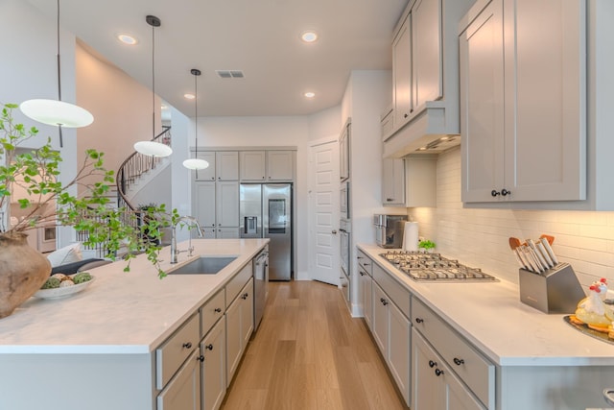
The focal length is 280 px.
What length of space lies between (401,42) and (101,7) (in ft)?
8.60

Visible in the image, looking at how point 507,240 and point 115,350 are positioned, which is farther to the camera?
point 507,240

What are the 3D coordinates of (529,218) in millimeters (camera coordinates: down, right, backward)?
(78, 1285, -1616)

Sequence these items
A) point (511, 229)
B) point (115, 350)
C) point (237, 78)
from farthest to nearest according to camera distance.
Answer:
point (237, 78) > point (511, 229) > point (115, 350)

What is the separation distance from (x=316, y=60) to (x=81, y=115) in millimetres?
2616

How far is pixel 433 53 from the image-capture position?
1849 millimetres

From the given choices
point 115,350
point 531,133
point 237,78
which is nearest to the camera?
point 115,350

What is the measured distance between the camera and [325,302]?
4008mm

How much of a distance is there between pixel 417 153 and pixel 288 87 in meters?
2.29

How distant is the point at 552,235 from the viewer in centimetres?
147

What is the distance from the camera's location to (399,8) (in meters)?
2.44

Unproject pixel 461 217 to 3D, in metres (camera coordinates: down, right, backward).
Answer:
(0.10, 1.28, -2.30)

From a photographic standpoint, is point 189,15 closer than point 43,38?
Yes

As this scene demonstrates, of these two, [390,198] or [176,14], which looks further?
[390,198]

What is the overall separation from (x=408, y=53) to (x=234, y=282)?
2311 millimetres

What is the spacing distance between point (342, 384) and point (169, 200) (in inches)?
273

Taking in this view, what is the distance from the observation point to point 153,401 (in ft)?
3.40

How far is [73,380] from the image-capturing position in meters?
1.03

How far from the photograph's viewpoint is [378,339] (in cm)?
251

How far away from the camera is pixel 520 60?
1206mm

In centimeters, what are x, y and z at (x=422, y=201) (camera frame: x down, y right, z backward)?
(-4, 114, -276)

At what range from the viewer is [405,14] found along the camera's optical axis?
2369 mm

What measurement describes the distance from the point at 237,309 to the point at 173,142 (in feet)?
14.6
